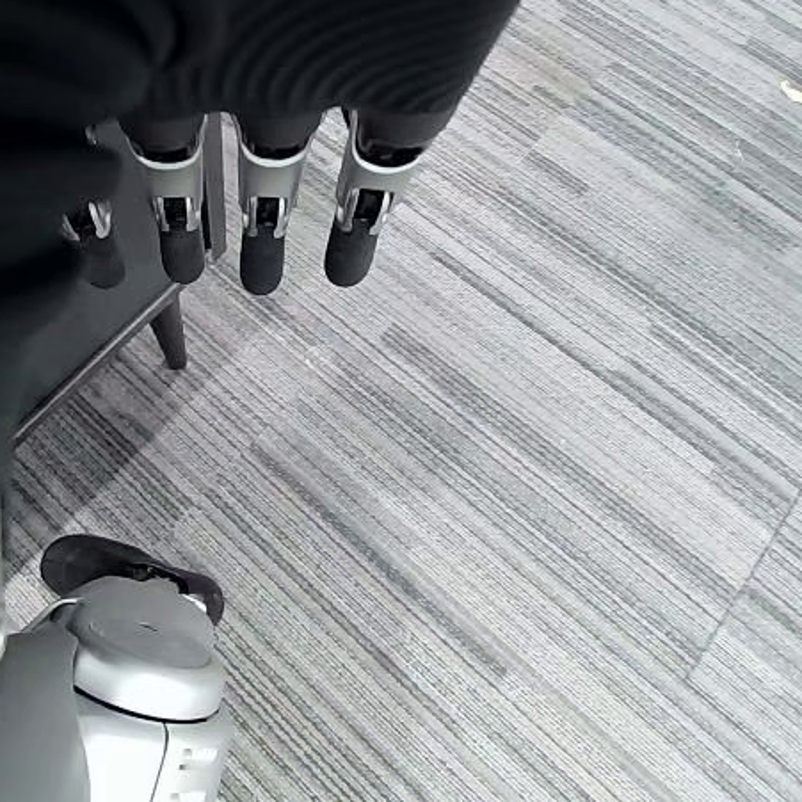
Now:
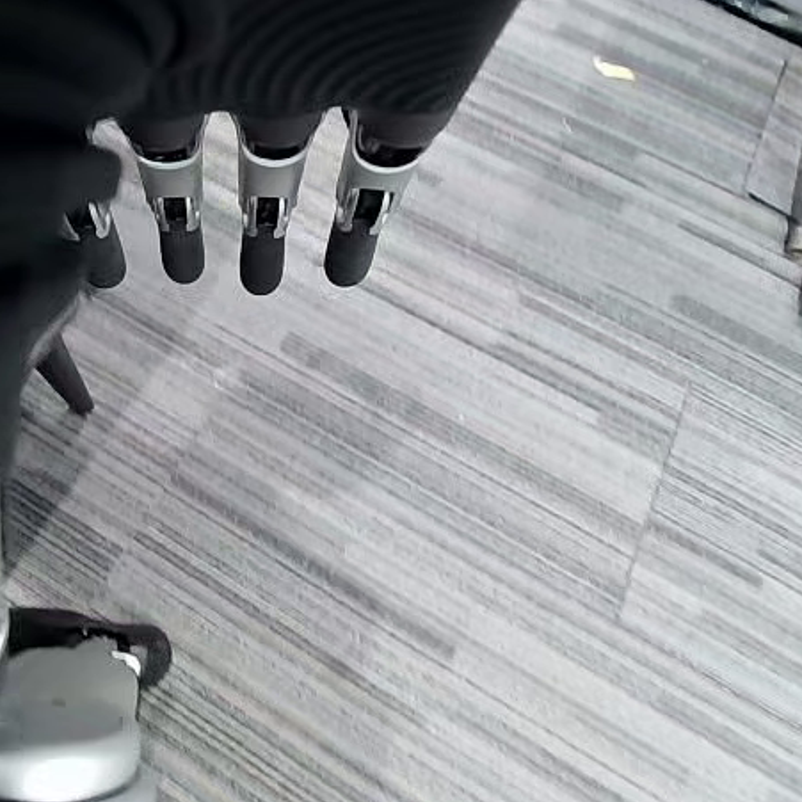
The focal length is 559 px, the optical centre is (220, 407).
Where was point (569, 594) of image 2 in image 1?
[641, 644]
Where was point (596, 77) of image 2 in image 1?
[781, 100]
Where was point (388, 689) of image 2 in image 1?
[430, 692]
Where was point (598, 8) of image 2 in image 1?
[795, 30]
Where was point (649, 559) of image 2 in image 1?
[737, 626]
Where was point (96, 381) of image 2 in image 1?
[194, 339]
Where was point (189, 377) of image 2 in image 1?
[282, 351]
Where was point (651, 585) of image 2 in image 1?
[733, 653]
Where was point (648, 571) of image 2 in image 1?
[732, 638]
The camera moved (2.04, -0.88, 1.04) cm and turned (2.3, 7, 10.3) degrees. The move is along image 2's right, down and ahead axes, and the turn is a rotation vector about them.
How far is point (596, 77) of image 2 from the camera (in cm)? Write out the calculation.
In image 1: (781, 100)
Lens distortion: too large to triangulate
Estimated depth: about 78.5 cm
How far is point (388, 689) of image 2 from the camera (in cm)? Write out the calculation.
In image 1: (430, 692)
Lens distortion: small
Corrected for the turn = (430, 692) rotated by (-2.3, -7, -10.3) degrees = (406, 672)
Disparity in x = 406 - 388 = 18 px
Pixels from centre = 406 - 220 = 186 px
Depth = (focal length * move right - pixels from centre * move ahead) / disparity = (559 * 2.04 - 186 * 1.04) / 18 = (1140.36 - 193.44) / 18 = 946.92 / 18 = 52.6 cm
